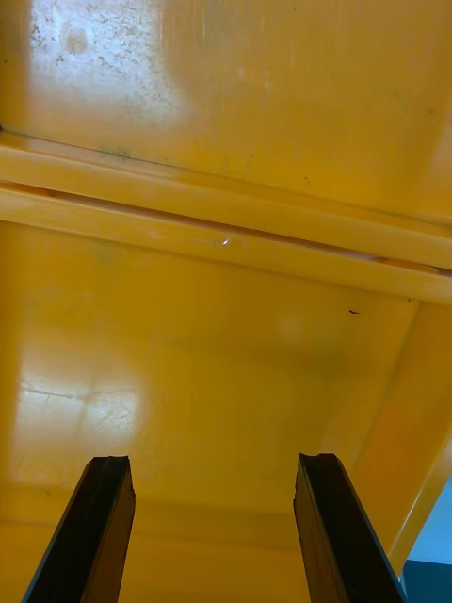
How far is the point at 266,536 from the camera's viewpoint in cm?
33.6

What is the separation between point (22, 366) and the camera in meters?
0.268

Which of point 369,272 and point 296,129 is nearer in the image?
point 369,272

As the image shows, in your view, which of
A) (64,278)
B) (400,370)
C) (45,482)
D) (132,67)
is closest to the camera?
(132,67)

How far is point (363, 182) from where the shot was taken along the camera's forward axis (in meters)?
0.236

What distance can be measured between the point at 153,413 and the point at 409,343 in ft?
0.656

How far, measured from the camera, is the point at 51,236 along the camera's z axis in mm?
237

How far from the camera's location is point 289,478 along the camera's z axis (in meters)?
0.314

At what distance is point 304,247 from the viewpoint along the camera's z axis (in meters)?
0.183

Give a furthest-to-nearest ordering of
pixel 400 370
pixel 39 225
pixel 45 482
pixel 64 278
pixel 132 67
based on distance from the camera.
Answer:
pixel 45 482
pixel 400 370
pixel 64 278
pixel 132 67
pixel 39 225

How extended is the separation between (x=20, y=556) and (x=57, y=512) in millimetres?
39

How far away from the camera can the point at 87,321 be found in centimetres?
25.8

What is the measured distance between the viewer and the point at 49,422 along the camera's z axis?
0.284 metres

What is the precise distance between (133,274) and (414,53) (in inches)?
8.53

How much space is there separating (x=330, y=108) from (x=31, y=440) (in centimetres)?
32.0

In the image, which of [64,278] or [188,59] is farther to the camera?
[64,278]

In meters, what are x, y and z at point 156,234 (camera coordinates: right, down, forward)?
(-0.029, -0.028, 0.176)

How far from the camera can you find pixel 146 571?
0.994ft

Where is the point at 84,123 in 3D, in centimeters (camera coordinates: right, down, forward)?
(-7.8, -9.9, 21.6)

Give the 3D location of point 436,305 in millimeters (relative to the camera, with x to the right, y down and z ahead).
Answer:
(150, 9, 251)

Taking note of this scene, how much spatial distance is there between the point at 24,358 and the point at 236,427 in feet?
0.551

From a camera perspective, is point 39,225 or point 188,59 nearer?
point 39,225

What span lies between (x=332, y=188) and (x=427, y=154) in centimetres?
6.3
